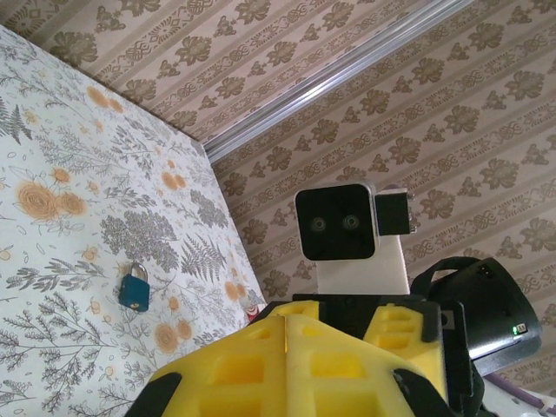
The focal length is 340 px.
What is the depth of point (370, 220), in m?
0.176
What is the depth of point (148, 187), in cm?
56.8
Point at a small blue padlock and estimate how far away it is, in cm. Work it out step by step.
Location: (134, 291)
Opposite edges: (121, 287), (148, 287)
Apparent size = 148 - 121 = 27 px
Real size ~ 3.4 cm
Distance from the camera = focal length * real size / apparent size = 340 * 3.4 / 27 = 42.8 cm
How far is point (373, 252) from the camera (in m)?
0.177
